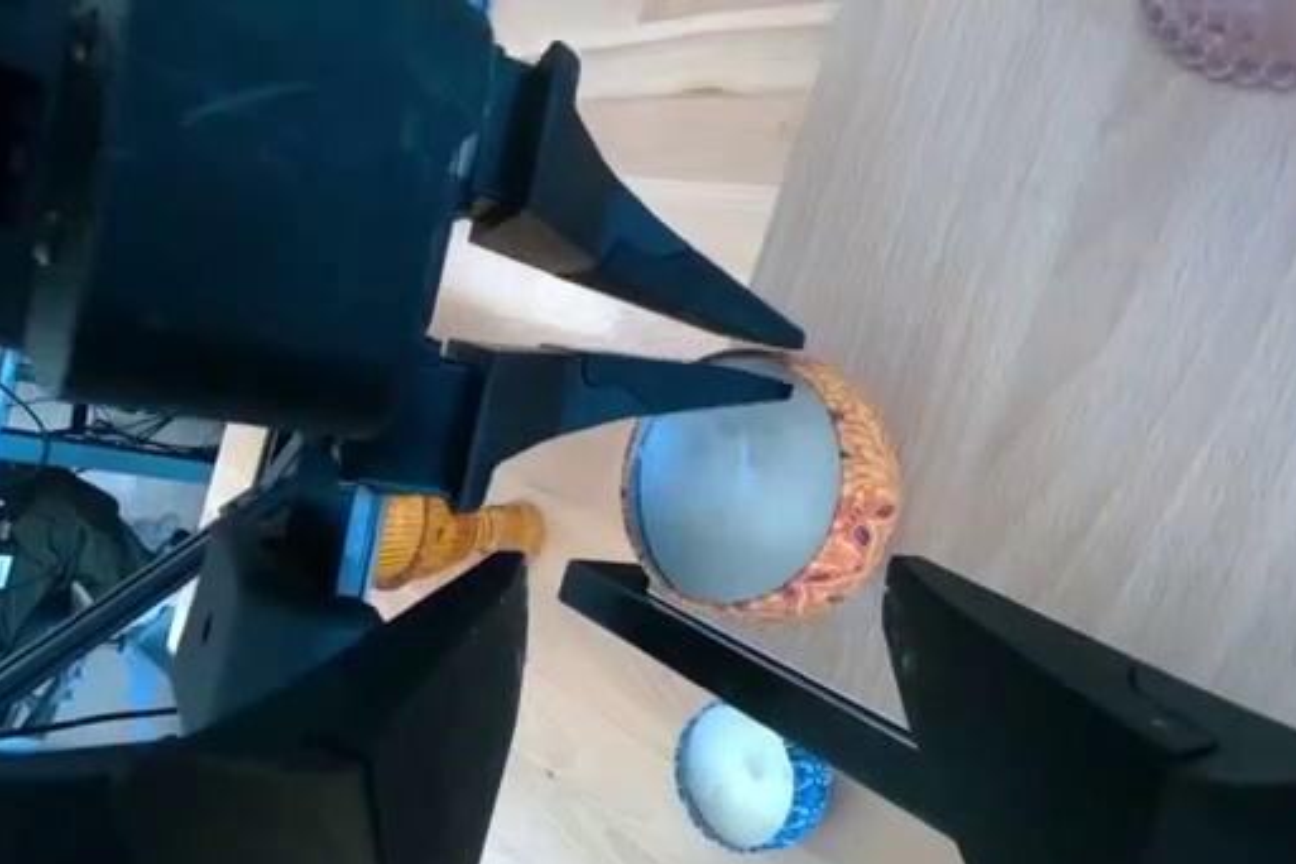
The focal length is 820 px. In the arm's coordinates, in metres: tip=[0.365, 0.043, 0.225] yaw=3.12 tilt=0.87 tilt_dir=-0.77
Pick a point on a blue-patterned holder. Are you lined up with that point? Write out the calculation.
Blue-patterned holder: pixel (807, 784)
Spot straight below the gripper: (967, 596)
Offset right in the image ≈ -0.106 m
Offset up in the image ≈ -0.071 m
Image right, in the arm's axes = (cos(yaw), sin(yaw)) = (cos(3.12), sin(3.12)) = (-1.000, 0.022)
Image up, in the arm's axes = (-sin(yaw), cos(yaw)) = (-0.022, -1.000)
Move = offset right × image right + offset up × image up = -0.106 × (-1.000, 0.022) + (-0.071) × (-0.022, -1.000) = (0.108, 0.069) m
New position = tip + move = (0.365, 0.043) + (0.108, 0.069) = (0.473, 0.112) m
Length of the move = √(0.108² + 0.069²) = 0.128 m
Lined up (within 0.02 m)? 0.128 ≥ 0.02, so no
